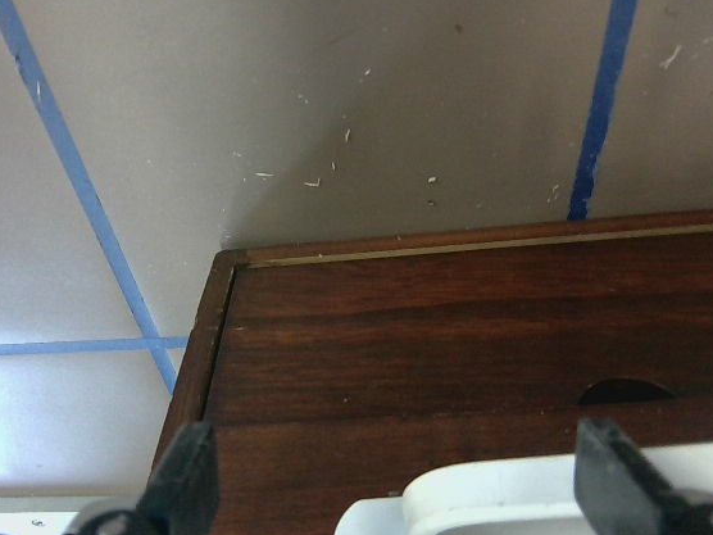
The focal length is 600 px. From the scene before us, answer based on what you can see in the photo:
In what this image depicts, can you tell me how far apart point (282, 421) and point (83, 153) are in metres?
0.16

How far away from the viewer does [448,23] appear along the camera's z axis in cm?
23.5

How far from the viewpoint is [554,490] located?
0.18 m

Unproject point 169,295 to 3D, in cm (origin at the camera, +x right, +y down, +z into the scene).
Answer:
(-10.5, 1.6, 33.6)

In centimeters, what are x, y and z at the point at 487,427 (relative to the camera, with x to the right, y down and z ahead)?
(4.8, 5.8, 21.8)

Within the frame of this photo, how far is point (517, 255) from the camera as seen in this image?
0.28m

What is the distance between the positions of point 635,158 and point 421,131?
0.10m

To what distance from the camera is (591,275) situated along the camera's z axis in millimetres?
273

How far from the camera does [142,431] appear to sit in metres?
0.43

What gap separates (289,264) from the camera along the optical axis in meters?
0.30

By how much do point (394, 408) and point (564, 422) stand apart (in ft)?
0.20

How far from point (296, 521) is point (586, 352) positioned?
131mm

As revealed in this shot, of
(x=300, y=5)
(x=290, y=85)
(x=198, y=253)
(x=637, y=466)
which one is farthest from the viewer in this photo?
(x=198, y=253)

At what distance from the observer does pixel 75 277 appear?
1.078ft

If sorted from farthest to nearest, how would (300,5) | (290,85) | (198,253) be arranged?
(198,253) → (290,85) → (300,5)

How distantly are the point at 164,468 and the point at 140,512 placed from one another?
0.01 meters

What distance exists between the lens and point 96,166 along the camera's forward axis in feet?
0.92

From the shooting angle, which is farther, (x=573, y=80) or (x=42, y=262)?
(x=42, y=262)

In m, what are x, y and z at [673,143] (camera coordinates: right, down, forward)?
(0.141, -0.055, 0.269)

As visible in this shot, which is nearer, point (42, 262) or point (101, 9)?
point (101, 9)

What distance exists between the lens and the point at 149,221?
0.30 metres

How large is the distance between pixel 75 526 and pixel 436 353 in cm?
16.9
